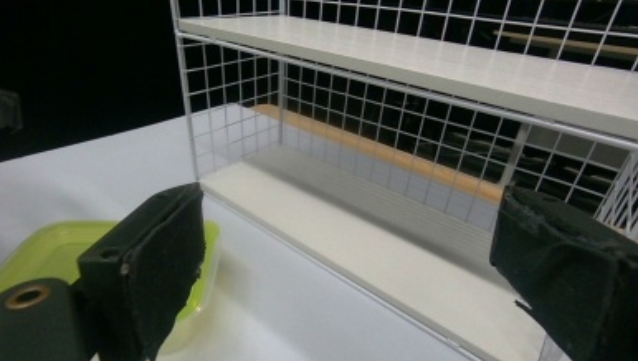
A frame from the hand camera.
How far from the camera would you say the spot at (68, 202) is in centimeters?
41.5
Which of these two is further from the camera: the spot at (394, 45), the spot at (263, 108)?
spot at (263, 108)
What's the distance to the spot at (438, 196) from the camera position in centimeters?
46.0
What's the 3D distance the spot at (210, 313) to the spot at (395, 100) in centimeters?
45.1
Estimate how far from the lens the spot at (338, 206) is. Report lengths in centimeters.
42.1
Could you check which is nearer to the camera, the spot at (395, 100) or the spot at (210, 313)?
spot at (210, 313)
